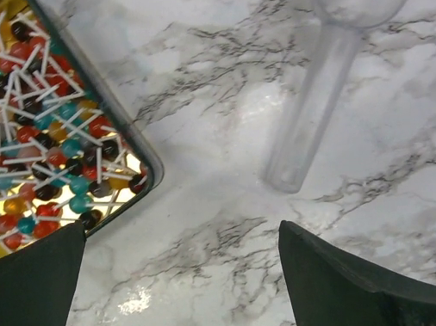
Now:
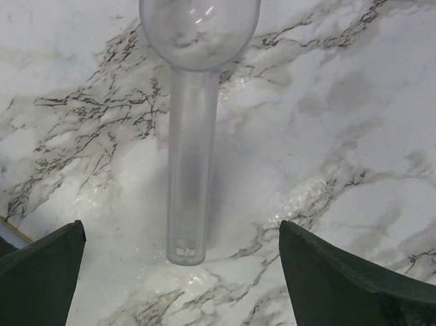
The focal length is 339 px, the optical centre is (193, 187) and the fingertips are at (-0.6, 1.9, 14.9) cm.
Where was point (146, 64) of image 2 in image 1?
[289, 22]
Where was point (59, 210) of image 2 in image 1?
[181, 125]
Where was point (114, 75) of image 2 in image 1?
[260, 24]
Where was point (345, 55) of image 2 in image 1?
out of view
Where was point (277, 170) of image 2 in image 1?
[373, 135]
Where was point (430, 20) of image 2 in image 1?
out of view
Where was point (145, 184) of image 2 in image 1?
[259, 120]
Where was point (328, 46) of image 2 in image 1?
out of view
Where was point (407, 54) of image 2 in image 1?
out of view
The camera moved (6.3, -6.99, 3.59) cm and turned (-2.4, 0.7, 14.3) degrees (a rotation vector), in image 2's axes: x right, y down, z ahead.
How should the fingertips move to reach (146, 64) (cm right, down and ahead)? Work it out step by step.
Match in image 1: (289, 22)
Lens distortion: small
Corrected for the turn = (289, 22) rotated by (2.4, -0.7, -14.3) degrees = (240, -14)
Parallax in x = 240 - 146 = 94 px
Pixels from centre = 240 - 193 = 47 px
Depth = (focal length * move right - pixels from centre * move ahead) / parallax = (339 * 6.3 - 47 * 3.59) / 94 = (2135.7 - 168.73) / 94 = 1966.97 / 94 = 20.9 cm
Right of the camera = (x - centre x) * depth / focal length = (146 - 193) * 20.9 / 339 = -2.9 cm
Down from the camera = (y - centre y) * depth / focal length = (64 - 187) * 20.9 / 339 = -7.6 cm
From the fingertips = (right, down, depth) - fingertips = (-2.9, -7.6, 20.9) - (-0.6, 1.9, 14.9) = (-2.3, -9.5, 6.0) cm
Between the fingers? no
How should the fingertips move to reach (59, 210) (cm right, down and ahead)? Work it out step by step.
Match in image 1: (181, 125)
Lens distortion: small
Corrected for the turn = (181, 125) rotated by (2.4, -0.7, -14.3) degrees = (160, 116)
Parallax in x = 160 - 59 = 101 px
Pixels from centre = 160 - 193 = -33 px
Depth = (focal length * move right - pixels from centre * move ahead) / parallax = (339 * 6.3 - (-33) * 3.59) / 101 = (2135.7 - (-118.47)) / 101 = 2254.17 / 101 = 22.3 cm
Right of the camera = (x - centre x) * depth / focal length = (59 - 193) * 22.3 / 339 = -8.8 cm
Down from the camera = (y - centre y) * depth / focal length = (210 - 187) * 22.3 / 339 = 1.5 cm
From the fingertips = (right, down, depth) - fingertips = (-8.8, 1.5, 22.3) - (-0.6, 1.9, 14.9) = (-8.2, -0.4, 7.4) cm
Between the fingers? no
